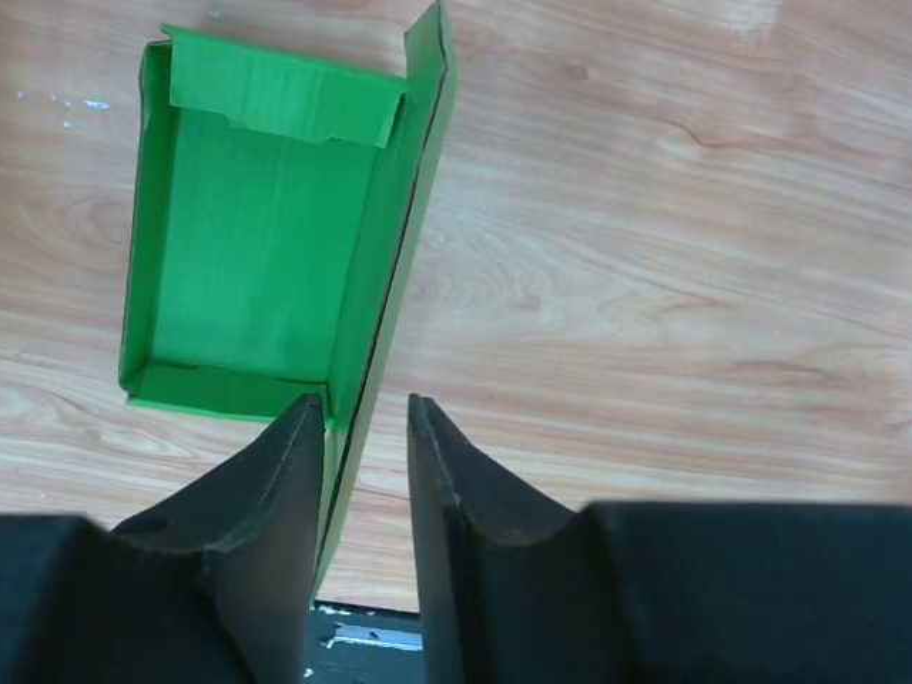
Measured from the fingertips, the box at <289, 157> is 0.118 meters away.
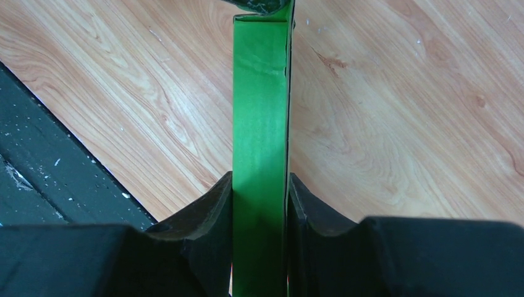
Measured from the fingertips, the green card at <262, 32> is 0.078 meters away.
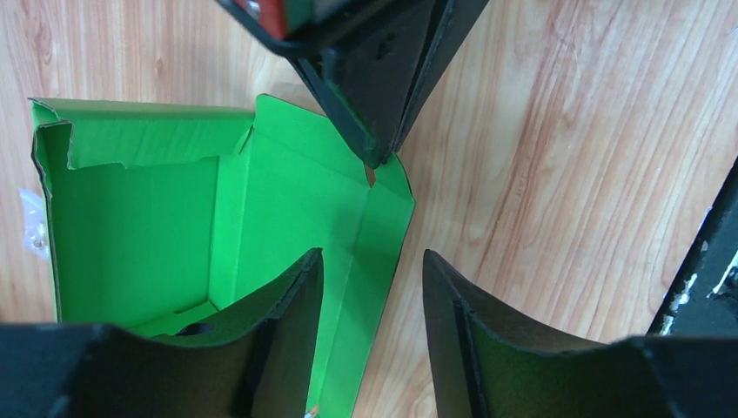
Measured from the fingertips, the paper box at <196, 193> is 0.105 meters away.
